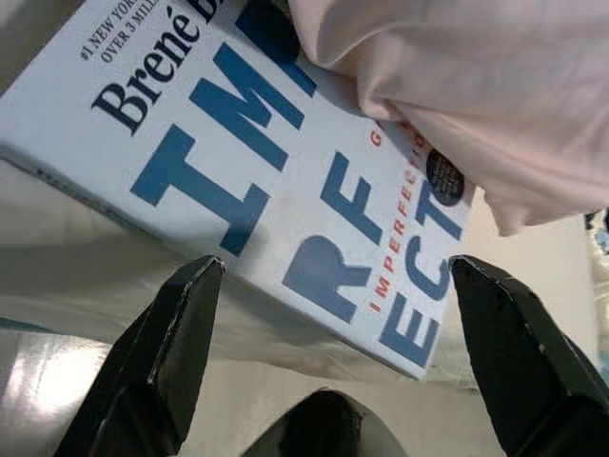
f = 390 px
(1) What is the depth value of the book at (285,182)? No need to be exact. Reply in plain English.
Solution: Relative to the camera, the book at (285,182) sits at a depth of 0.14 m.
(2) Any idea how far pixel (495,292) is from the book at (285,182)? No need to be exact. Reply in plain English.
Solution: The vector from pixel (495,292) to the book at (285,182) has a length of 0.08 m.
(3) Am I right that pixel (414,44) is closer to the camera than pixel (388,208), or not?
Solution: yes
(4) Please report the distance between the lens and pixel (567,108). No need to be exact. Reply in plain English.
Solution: Measured from the camera, pixel (567,108) is 0.17 m away.
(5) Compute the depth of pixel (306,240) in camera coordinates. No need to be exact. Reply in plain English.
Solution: The distance from the camera to pixel (306,240) is 0.15 m.
